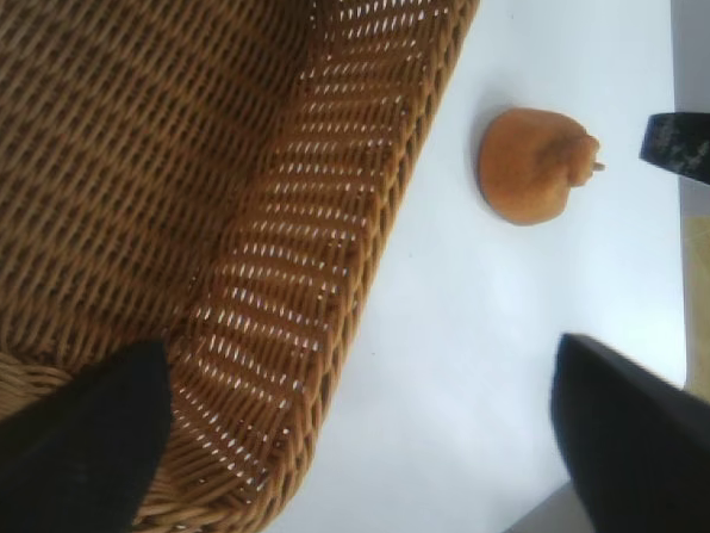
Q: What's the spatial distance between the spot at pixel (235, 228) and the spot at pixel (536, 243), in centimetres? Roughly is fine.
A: 27 cm
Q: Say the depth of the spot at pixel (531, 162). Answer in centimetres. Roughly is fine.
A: 41 cm
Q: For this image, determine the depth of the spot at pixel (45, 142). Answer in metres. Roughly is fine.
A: 0.24 m
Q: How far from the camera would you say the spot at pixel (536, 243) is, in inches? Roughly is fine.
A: 19 in
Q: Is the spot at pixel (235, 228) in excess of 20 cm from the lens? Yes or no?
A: yes
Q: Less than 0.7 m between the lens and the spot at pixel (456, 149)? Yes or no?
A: yes
